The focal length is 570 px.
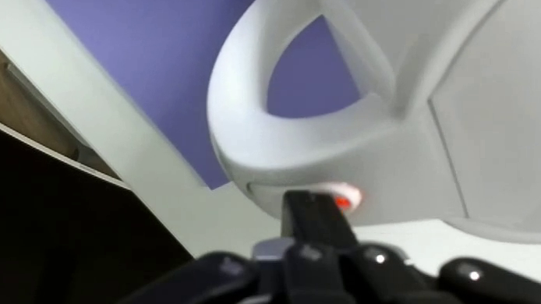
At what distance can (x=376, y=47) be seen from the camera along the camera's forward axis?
168mm

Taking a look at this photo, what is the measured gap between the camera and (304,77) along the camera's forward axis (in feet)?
1.16

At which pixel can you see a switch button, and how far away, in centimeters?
(344, 198), 16.8 centimeters

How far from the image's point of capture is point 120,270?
104.0 cm

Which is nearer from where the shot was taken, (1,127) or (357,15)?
(357,15)

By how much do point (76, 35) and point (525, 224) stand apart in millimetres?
248

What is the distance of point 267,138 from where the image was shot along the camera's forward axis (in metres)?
0.18

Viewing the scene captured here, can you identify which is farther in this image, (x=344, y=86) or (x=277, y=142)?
(x=344, y=86)

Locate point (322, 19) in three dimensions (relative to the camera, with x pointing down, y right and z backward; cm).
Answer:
(-7.5, 2.8, -32.9)

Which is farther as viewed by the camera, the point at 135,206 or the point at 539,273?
the point at 135,206

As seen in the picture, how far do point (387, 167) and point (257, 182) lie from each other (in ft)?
0.13

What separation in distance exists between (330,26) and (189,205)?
0.23 m

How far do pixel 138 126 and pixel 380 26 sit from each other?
22.9 cm

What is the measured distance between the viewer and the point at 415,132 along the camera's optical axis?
15.4cm

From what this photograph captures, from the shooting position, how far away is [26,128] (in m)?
1.19

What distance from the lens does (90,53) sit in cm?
32.6

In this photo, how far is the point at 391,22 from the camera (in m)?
0.16

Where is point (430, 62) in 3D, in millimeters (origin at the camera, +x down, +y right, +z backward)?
(-21, 38, -142)
